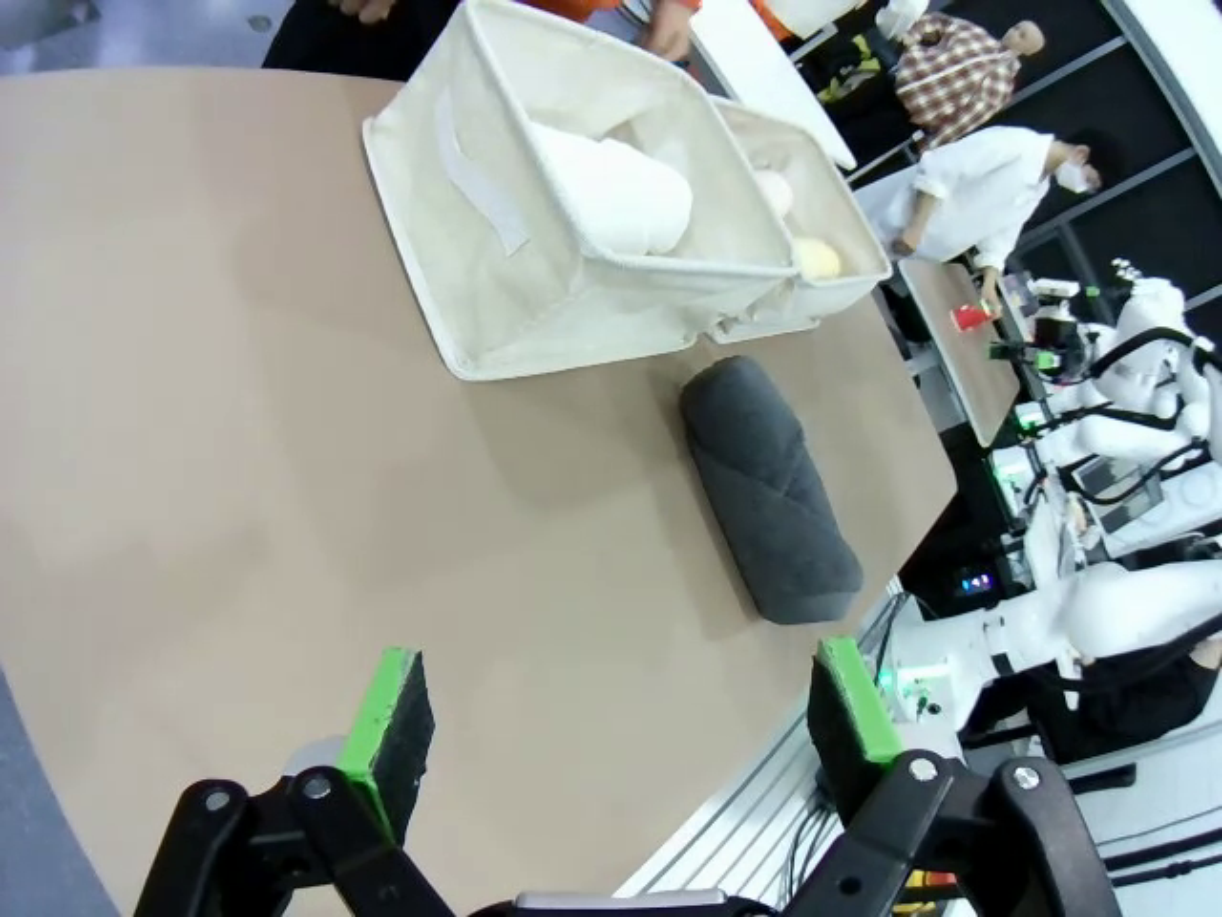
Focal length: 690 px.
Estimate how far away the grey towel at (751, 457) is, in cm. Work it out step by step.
Physical size ≈ 21.5 cm
Opposite edges: (712, 365), (821, 622)
Size in the image = √((821 − 712)² + (622 − 365)²) = 279 px
Distance = focal length × physical size / size in the image = 690 × 21.5 / 279 = 53.2 cm
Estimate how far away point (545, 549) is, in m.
0.43
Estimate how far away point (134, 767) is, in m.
0.23
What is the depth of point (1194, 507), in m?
3.03
